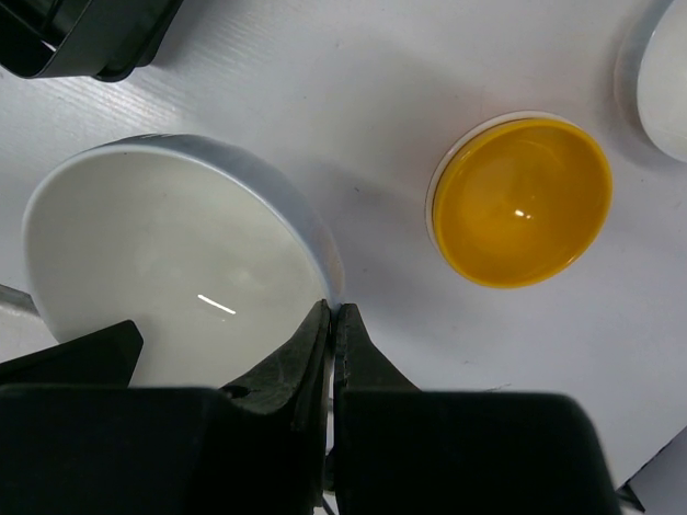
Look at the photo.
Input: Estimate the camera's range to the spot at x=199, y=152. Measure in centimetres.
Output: Close to 12.9 centimeters.
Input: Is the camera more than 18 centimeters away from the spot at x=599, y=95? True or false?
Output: true
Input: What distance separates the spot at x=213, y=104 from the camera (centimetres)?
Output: Depth: 29.7 centimeters.
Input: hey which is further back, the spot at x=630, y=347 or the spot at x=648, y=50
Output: The spot at x=630, y=347 is the more distant one.
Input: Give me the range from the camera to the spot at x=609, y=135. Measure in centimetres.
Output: Close to 31.4 centimeters.
